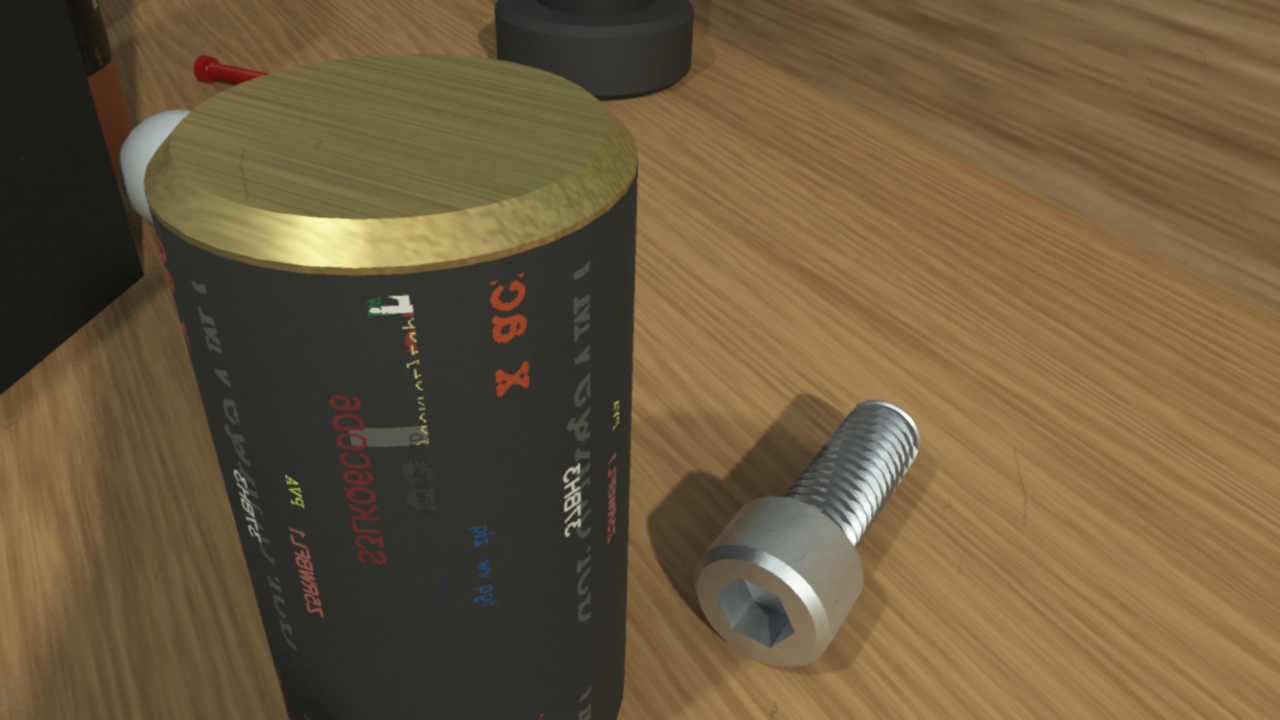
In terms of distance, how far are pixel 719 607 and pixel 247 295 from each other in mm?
127

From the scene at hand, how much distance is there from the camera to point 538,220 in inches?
4.83

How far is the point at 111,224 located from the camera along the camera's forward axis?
1.060 feet

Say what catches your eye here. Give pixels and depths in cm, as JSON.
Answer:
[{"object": "bolt", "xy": [806, 543], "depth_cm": 20.5}]

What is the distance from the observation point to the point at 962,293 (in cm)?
34.6

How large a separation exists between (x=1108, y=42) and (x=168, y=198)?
0.342 meters

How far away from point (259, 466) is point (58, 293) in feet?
0.682

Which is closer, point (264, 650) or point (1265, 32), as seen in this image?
point (264, 650)

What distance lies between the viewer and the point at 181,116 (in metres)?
0.346

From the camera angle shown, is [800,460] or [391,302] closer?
[391,302]

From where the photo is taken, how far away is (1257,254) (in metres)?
0.340

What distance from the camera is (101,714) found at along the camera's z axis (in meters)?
0.203

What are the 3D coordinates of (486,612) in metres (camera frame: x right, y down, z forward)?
(-0.023, 0.037, 0.151)

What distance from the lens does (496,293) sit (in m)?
0.122

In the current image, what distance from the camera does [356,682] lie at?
15.8 cm

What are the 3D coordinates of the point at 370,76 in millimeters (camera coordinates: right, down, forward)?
(-41, -43, 155)

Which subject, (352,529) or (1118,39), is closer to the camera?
(352,529)

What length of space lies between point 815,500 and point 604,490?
0.080 metres
